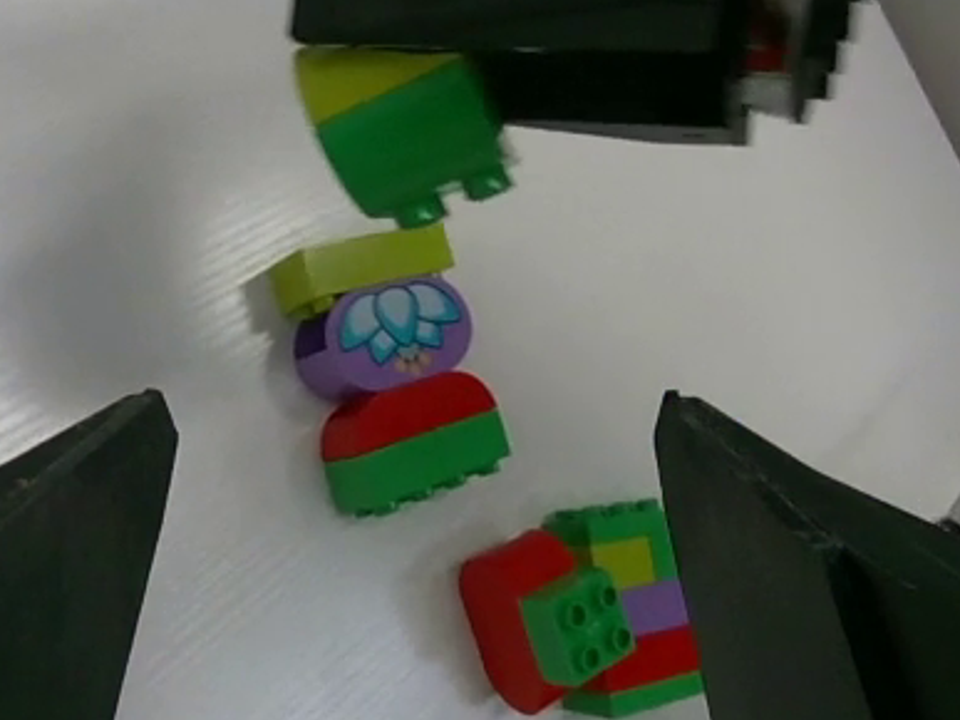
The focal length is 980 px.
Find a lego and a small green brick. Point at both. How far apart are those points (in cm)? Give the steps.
Lego: pixel (385, 336), depth ≈ 35.7 cm
Small green brick: pixel (579, 634), depth ≈ 34.3 cm
Gap across the image ≈ 12.6 cm
Depth gap = 35.7 - 34.3 = 1.4 cm
Total distance = sqrt(gap across the image^2 + depth gap^2) = sqrt(12.6^2 + 1.4^2) = 12.7 cm
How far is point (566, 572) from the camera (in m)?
0.364
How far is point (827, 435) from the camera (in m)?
0.525
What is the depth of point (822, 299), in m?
0.548
